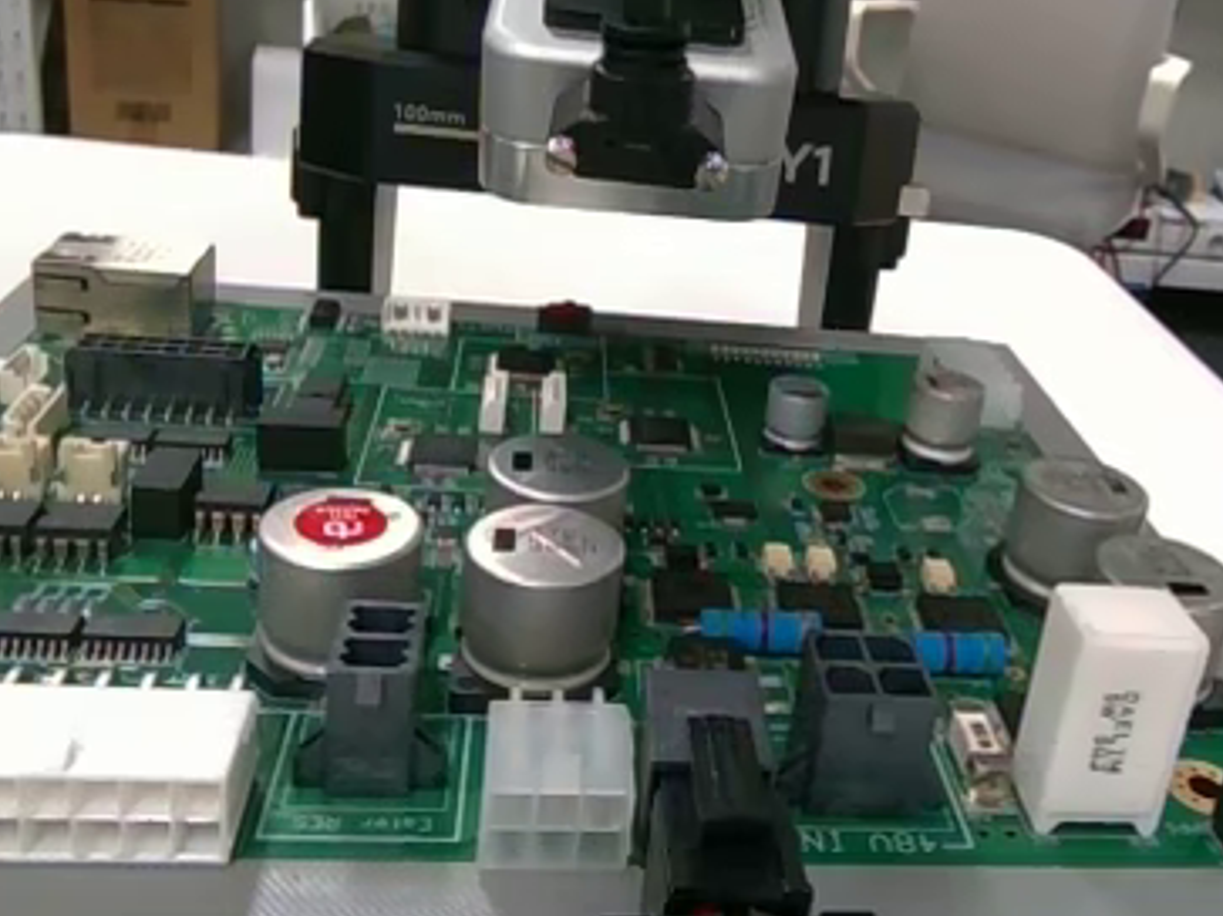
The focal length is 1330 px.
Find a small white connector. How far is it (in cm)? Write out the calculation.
Position in the image: (38, 772)
Edges: (111, 859), (115, 688)
Apparent span = √((115 - 111)² + (859 - 688)²) = 171 px
Physical span ≈ 1.6 cm
Depth = focal length × physical span / apparent span = 1330 × 1.6 / 171 = 12.4 cm
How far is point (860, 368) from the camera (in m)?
0.25
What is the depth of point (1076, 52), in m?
2.27
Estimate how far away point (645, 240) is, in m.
0.78
